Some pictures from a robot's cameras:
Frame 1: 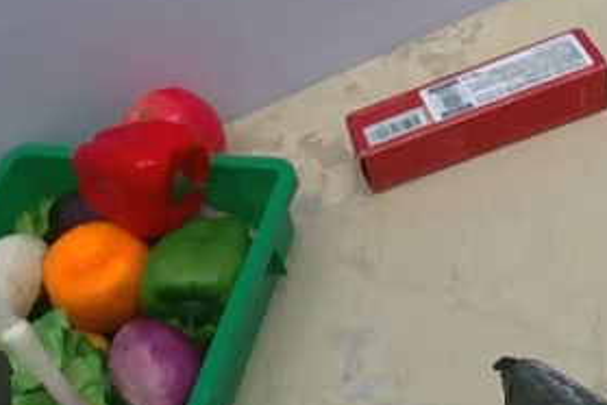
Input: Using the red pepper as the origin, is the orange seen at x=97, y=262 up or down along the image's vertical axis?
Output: down
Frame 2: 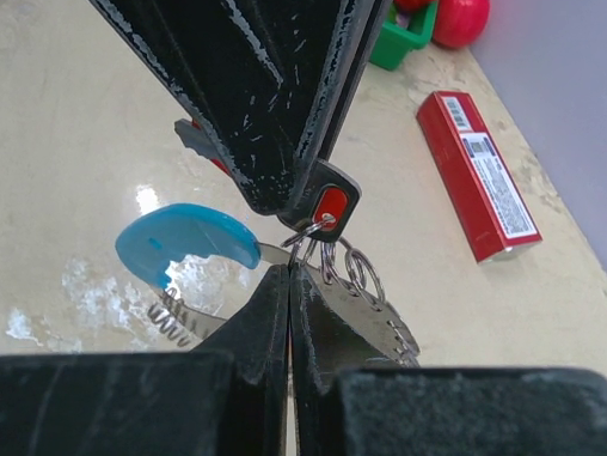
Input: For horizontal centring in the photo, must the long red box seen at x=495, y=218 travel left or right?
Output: left
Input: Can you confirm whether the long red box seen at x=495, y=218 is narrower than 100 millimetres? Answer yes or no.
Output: Yes.
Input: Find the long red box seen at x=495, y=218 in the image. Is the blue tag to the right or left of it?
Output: left
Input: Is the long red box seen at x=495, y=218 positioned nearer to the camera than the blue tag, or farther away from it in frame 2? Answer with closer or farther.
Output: farther
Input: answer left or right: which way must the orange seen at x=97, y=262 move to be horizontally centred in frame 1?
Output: right
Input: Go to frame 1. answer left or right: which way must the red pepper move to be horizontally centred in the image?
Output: right
